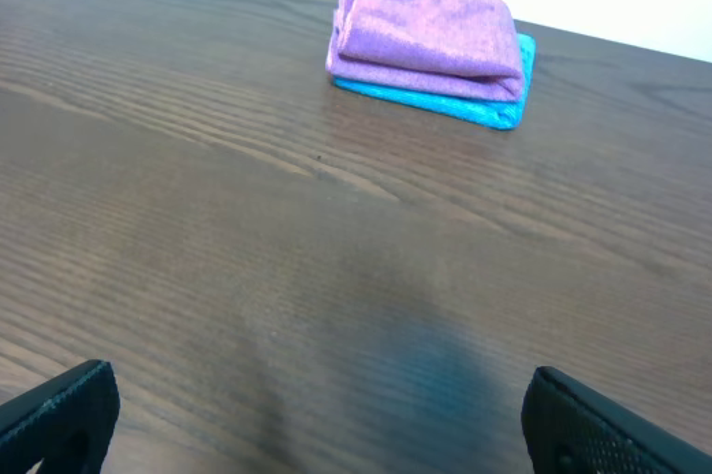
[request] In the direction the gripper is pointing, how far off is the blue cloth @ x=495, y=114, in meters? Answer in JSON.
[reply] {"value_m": 0.287}
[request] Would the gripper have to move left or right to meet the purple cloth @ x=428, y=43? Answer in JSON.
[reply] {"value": "right"}
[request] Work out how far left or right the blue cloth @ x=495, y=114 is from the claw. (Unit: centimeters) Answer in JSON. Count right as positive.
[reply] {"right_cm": 14.2}
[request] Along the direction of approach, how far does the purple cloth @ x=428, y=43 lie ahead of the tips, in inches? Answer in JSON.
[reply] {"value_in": 11.5}
